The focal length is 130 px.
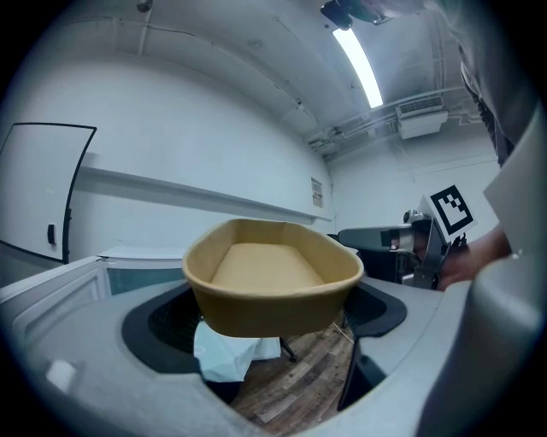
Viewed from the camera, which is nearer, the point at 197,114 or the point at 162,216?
the point at 162,216

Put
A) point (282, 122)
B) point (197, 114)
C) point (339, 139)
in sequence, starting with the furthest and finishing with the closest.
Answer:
point (339, 139) → point (282, 122) → point (197, 114)

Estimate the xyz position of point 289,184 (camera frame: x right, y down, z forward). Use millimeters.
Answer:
(243, -478, 1876)

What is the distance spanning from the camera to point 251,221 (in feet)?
0.669

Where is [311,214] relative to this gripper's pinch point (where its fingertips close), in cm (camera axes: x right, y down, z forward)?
(67.3, -9.1, 211.2)

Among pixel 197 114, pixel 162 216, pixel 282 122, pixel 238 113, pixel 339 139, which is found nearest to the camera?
pixel 162 216

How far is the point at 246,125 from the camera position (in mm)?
1426

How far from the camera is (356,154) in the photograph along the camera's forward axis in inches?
97.89

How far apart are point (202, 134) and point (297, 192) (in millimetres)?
1513

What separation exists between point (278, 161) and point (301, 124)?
1.043 metres

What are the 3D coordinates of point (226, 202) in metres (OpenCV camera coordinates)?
(-0.490, -0.151, 1.328)

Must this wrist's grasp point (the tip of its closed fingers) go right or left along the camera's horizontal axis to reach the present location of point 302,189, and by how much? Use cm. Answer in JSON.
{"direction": "right", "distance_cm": 50.1}

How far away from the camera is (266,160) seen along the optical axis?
63.13 inches

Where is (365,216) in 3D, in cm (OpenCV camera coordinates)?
(192.7, -0.9, 236.0)

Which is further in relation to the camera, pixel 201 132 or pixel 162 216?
pixel 201 132

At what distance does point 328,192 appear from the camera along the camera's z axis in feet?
9.396

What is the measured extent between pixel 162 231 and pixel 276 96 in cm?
224.2

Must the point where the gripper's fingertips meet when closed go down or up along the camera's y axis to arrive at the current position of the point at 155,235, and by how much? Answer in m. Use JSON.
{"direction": "down", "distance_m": 0.097}

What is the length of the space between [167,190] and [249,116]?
138.2 cm

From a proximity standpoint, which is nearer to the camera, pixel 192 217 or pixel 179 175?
pixel 179 175

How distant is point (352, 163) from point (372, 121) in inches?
40.23

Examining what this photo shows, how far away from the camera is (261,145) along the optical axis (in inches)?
61.61

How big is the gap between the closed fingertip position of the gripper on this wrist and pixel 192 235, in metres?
1.202

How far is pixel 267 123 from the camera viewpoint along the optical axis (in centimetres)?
170.8

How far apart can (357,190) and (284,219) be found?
188.0 centimetres

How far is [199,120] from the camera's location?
102.0 centimetres

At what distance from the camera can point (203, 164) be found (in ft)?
3.462
